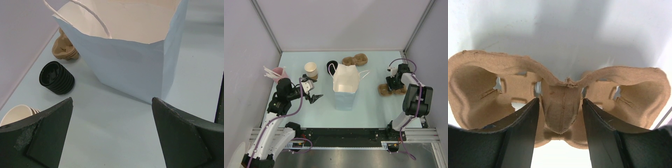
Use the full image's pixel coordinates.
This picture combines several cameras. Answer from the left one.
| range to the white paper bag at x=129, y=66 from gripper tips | 108 mm. |
